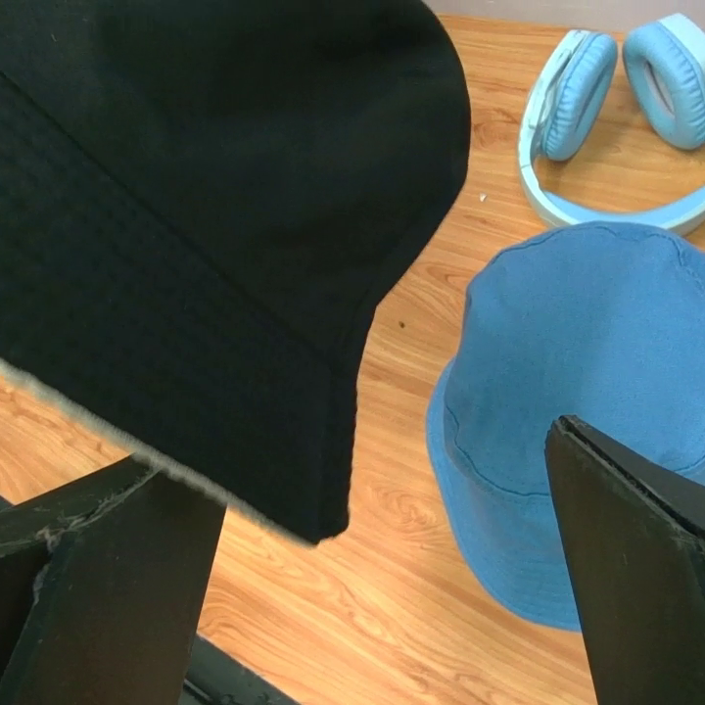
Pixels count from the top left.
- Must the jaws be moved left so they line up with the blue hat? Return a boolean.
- false
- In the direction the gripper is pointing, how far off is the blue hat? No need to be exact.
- around 109 millimetres
